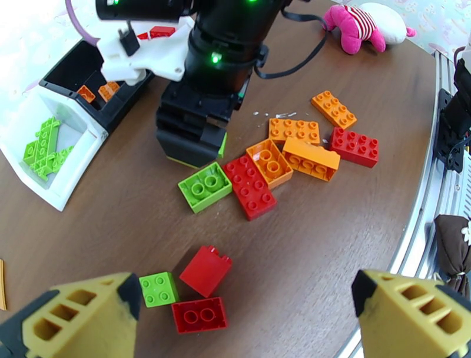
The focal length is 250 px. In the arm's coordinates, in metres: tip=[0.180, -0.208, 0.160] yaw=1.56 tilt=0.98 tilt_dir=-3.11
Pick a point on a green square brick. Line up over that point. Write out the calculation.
Green square brick: at (159, 289)
Going straight down, the gripper lands at: (250, 294)
Error right in the image ≈ -0.087 m
Error up in the image ≈ 0.000 m
Image right, in the arm's axes = (cos(yaw), sin(yaw)) = (cos(1.56), sin(1.56)) = (0.011, 1.000)
Image up, in the arm's axes = (-sin(yaw), cos(yaw)) = (-1.000, 0.011)
Move = error right × image right + error up × image up = -0.087 × (0.011, 1.000) + 0.000 × (-1.000, 0.011) = (-0.001, -0.087) m
New position = tip + move = (0.180, -0.208) + (-0.001, -0.087) = (0.179, -0.295) m
Distance to move = √((-0.001)² + (-0.087)²) = 0.087 m
Lined up before moving (within 0.02 m)? 0.087 ≥ 0.02, so no
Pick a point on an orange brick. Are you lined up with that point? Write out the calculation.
Orange brick: at (334, 110)
Going straight down, the gripper lands at: (250, 294)
Error right in the image ≈ 0.118 m
Error up in the image ≈ 0.219 m
Image right, in the arm's axes = (cos(yaw), sin(yaw)) = (cos(1.56), sin(1.56)) = (0.011, 1.000)
Image up, in the arm's axes = (-sin(yaw), cos(yaw)) = (-1.000, 0.011)
Move = error right × image right + error up × image up = 0.118 × (0.011, 1.000) + 0.219 × (-1.000, 0.011) = (-0.218, 0.120) m
New position = tip + move = (0.180, -0.208) + (-0.218, 0.120) = (-0.038, -0.088) m
Distance to move = √((-0.218)² + 0.120²) = 0.249 m
Lined up (within 0.02 m)? 0.249 ≥ 0.02, so no
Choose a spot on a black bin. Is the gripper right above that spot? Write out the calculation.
Black bin: at (79, 68)
Going straight down, the gripper lands at: (250, 294)
Error right in the image ≈ -0.298 m
Error up in the image ≈ 0.325 m
Image right, in the arm's axes = (cos(yaw), sin(yaw)) = (cos(1.56), sin(1.56)) = (0.011, 1.000)
Image up, in the arm's axes = (-sin(yaw), cos(yaw)) = (-1.000, 0.011)
Move = error right × image right + error up × image up = -0.298 × (0.011, 1.000) + 0.325 × (-1.000, 0.011) = (-0.328, -0.294) m
New position = tip + move = (0.180, -0.208) + (-0.328, -0.294) = (-0.148, -0.502) m
Distance to move = √((-0.328)² + (-0.294)²) = 0.440 m
Lined up (within 0.02 m)? 0.440 ≥ 0.02, so no
